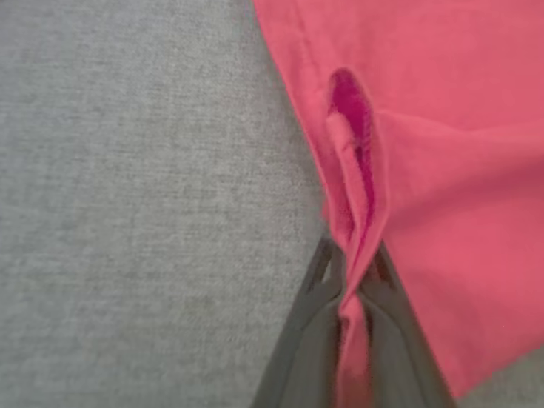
Which sits closer to the camera, the surface at (7, 205) or the surface at (386, 22), in this frame? Answer in a sentence.
Answer:
The surface at (7, 205) is closer to the camera.
Which sits closer to the camera, the surface at (428, 318) or the surface at (286, 48), in this frame? Answer in a sentence.
Answer:
The surface at (428, 318) is closer to the camera.
From where this photo was taken, how far away is the surface at (460, 229)? Tell me briefly.
Answer:
4.2 inches or so.
